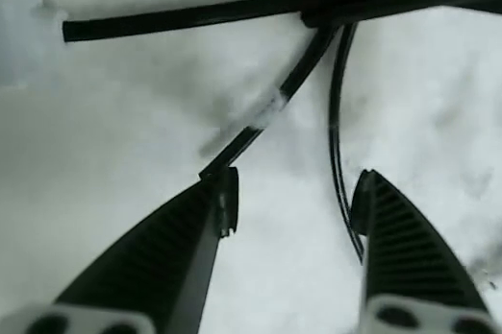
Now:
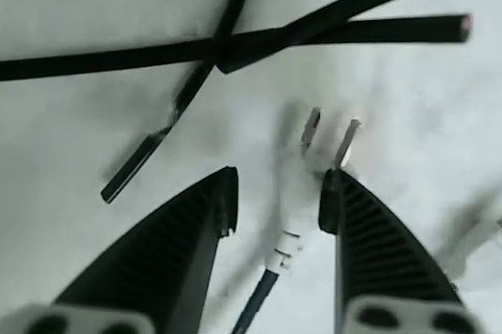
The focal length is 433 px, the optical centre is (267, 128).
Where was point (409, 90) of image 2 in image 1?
[501, 87]
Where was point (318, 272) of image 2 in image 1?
hidden
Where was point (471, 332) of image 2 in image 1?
on the gripper
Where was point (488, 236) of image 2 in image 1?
out of view
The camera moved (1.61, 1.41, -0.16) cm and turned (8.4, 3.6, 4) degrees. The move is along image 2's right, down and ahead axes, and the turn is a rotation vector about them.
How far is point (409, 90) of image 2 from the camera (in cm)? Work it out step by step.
Match in image 1: (501, 87)
Lens distortion: small
Corrected for the turn = (501, 87) rotated by (-8.4, -3.6, -4) degrees = (465, 136)
Shift in x = 465 - 409 = 56 px
Pixels from centre = 465 - 267 = 198 px
Depth = (focal length * move right - pixels from centre * move ahead) / shift = (433 * 1.61 - 198 * (-0.16)) / 56 = (697.13 - (-31.68)) / 56 = 728.81 / 56 = 13.0 cm
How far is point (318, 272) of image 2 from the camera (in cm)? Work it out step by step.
Match in image 1: hidden, so can't triangulate
Estimated depth ≈ 14.7 cm
